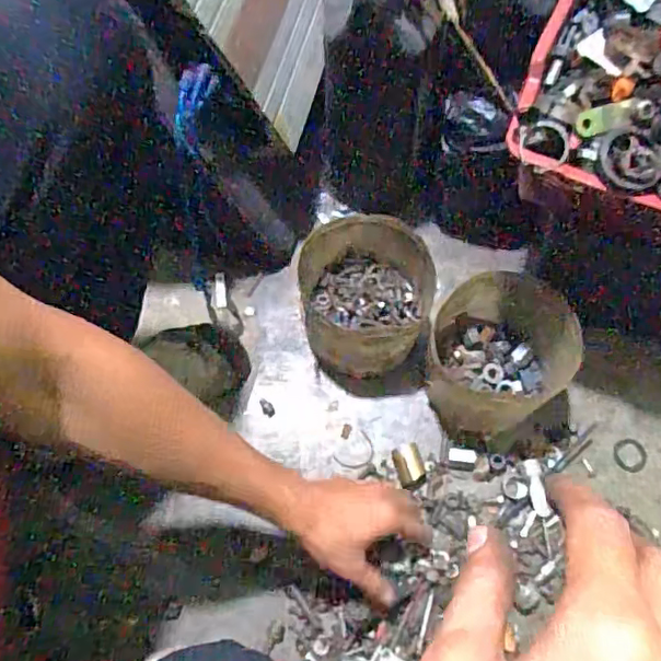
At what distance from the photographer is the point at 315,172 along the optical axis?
27.55 inches

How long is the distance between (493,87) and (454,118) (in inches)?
2.00

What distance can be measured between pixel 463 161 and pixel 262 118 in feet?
0.730

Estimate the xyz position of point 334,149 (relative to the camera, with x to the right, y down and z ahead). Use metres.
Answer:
(0.005, -0.207, 0.685)

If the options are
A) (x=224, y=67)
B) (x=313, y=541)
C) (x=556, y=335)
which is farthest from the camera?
(x=556, y=335)

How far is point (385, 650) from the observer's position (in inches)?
23.14

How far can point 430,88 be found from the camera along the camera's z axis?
622mm

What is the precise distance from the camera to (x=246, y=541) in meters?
0.638

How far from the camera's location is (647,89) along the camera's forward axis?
44.5 centimetres

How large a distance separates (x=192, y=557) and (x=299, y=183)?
1.364 ft

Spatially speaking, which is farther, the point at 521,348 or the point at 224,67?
the point at 521,348

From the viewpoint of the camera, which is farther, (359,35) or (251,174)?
(251,174)

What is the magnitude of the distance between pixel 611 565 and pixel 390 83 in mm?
569

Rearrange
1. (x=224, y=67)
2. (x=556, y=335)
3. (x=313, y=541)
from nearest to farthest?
(x=313, y=541), (x=224, y=67), (x=556, y=335)

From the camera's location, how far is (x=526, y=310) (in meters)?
0.673

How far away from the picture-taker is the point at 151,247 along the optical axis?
0.735 metres

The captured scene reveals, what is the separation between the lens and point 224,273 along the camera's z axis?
75.7 centimetres

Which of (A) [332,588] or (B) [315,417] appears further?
(B) [315,417]

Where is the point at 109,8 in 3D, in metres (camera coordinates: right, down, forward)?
(-0.188, -0.277, 0.524)

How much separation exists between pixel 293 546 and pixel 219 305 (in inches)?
11.66

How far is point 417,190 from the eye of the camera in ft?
2.313

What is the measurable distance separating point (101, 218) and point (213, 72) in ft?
0.750

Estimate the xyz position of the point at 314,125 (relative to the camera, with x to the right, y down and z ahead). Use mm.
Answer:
(-17, -230, 674)
